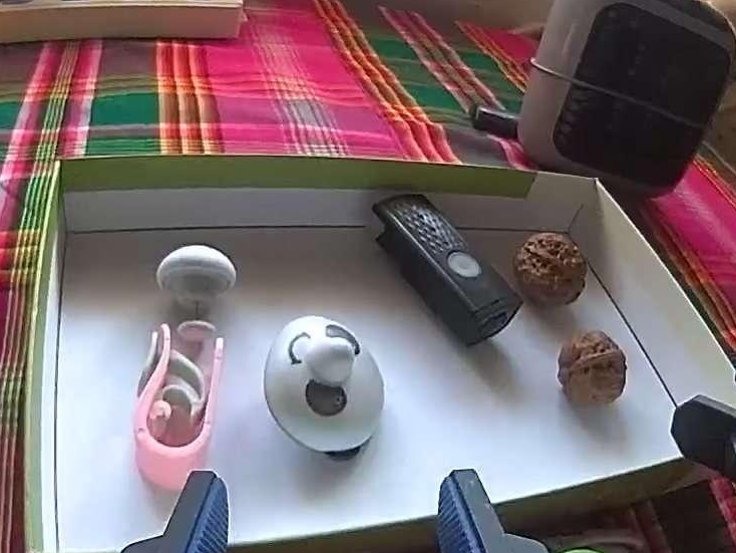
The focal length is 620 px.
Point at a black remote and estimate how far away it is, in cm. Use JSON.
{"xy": [461, 288], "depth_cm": 21.5}
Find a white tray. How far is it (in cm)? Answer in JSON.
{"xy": [489, 406], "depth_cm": 21.1}
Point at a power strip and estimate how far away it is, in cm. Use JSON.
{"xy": [77, 3], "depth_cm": 33.1}
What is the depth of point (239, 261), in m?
0.231
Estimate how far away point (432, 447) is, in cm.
19.4
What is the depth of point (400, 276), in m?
0.245
